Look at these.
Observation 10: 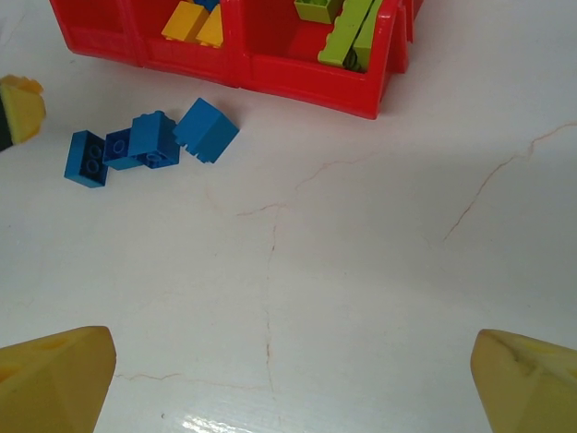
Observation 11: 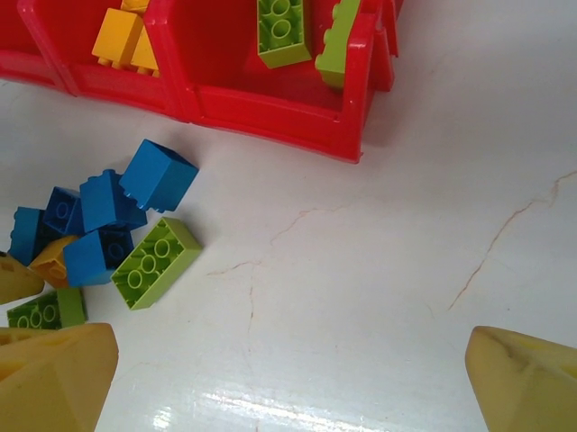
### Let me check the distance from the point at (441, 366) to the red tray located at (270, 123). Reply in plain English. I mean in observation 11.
Around 16.6 cm, point to point.

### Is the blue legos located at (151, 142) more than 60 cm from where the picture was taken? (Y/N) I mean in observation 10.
N

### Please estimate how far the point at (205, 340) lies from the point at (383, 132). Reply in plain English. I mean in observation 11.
Just about 18.4 cm.

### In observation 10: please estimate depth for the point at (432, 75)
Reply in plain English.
Roughly 27.3 cm.

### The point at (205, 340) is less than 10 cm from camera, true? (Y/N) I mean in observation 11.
N

